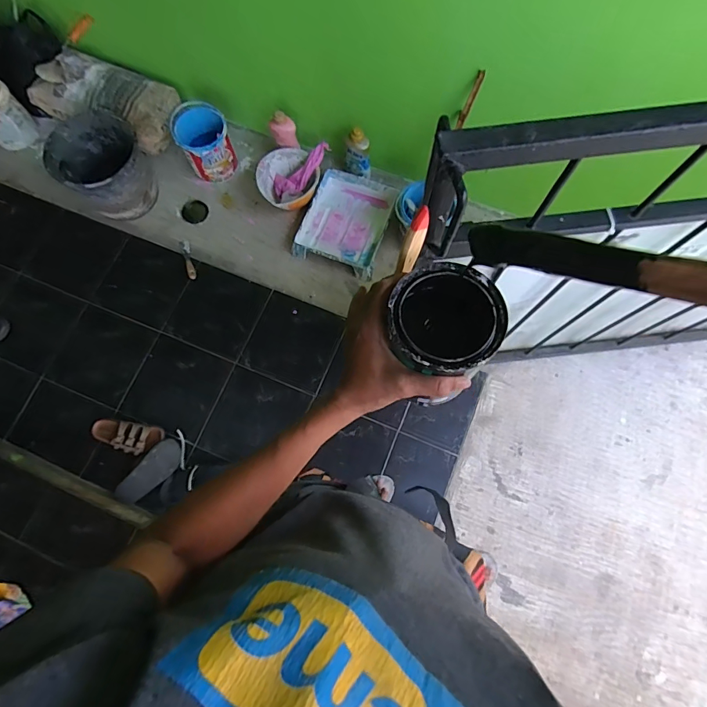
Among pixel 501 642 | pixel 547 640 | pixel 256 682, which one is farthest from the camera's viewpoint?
pixel 547 640

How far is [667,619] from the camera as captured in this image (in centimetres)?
120.1

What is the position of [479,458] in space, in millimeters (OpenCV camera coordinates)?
(402, 334, 1319)

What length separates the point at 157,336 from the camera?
1.429m

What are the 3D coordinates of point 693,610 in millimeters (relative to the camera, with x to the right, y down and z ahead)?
(980, 741, 1192)

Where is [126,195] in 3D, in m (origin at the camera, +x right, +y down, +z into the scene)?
(-0.783, -0.544, 1.431)

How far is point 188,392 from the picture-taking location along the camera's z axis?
138.8 centimetres

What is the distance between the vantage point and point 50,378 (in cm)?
136.6

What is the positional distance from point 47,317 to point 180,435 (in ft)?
2.336

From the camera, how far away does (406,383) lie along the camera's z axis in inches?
14.45

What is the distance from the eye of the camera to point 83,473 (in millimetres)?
1345

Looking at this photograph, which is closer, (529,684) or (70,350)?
(529,684)

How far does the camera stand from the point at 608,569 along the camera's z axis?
48.68 inches

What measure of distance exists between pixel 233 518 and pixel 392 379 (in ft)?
0.608

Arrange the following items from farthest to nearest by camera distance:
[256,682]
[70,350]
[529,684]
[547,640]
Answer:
1. [70,350]
2. [547,640]
3. [529,684]
4. [256,682]

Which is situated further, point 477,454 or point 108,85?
point 108,85

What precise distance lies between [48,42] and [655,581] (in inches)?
106.35

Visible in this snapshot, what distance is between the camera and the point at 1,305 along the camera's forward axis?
4.775ft

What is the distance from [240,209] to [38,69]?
2.830ft

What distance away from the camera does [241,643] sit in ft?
0.571

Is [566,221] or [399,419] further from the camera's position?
[399,419]

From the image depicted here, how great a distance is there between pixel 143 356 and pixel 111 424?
0.238 meters

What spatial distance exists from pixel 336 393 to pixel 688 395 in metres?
1.487
